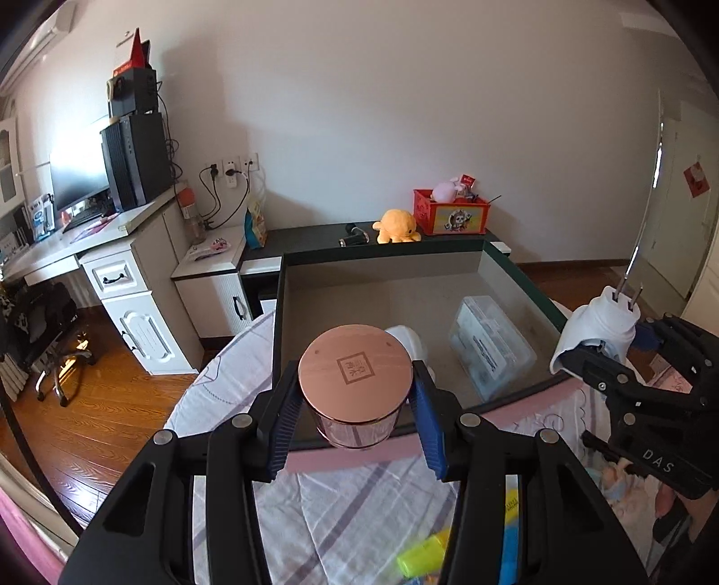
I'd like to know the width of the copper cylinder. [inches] 1.7 in
